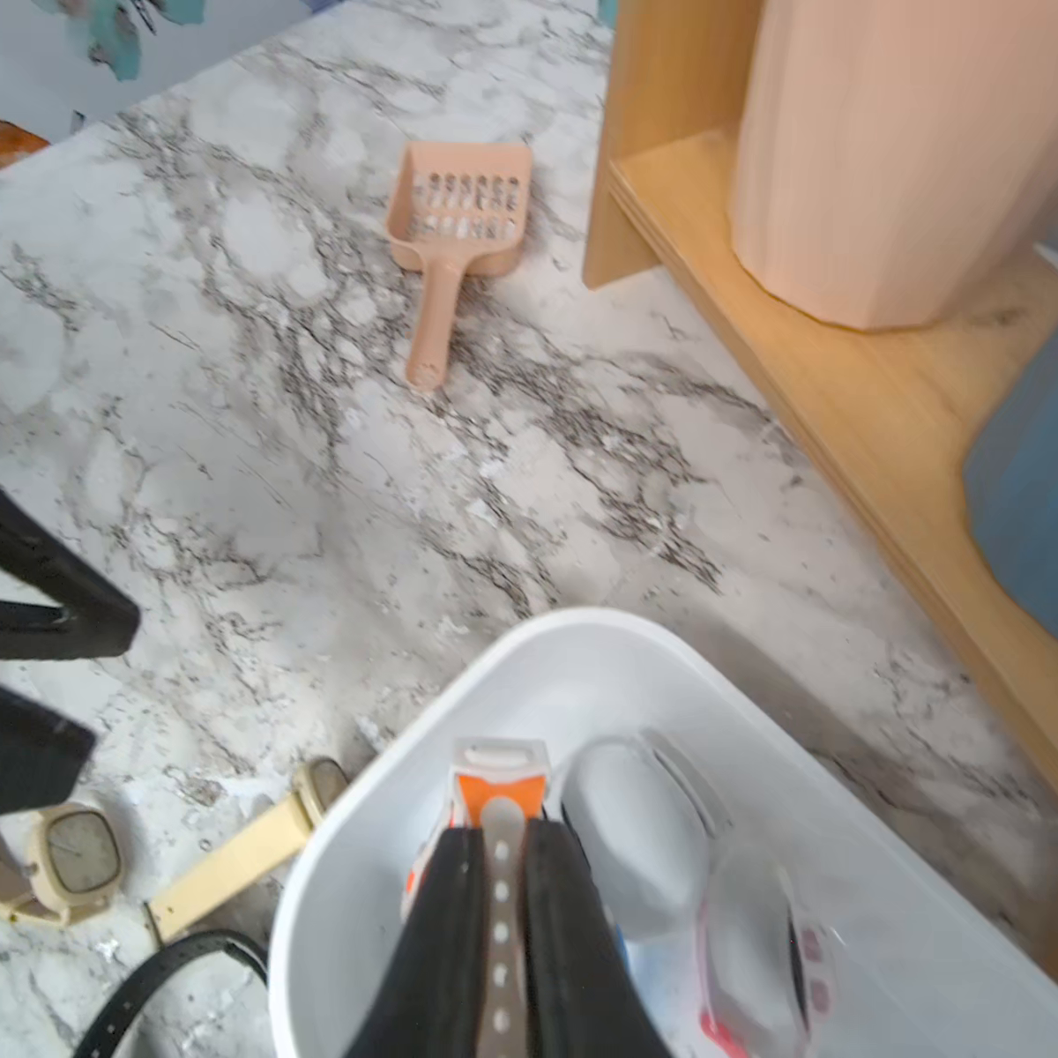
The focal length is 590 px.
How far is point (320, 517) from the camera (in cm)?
30.1
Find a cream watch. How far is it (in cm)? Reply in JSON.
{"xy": [67, 887], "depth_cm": 20.8}
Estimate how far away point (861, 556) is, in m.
0.286
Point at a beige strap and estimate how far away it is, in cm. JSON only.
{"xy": [279, 831], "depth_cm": 20.4}
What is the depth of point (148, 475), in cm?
31.4
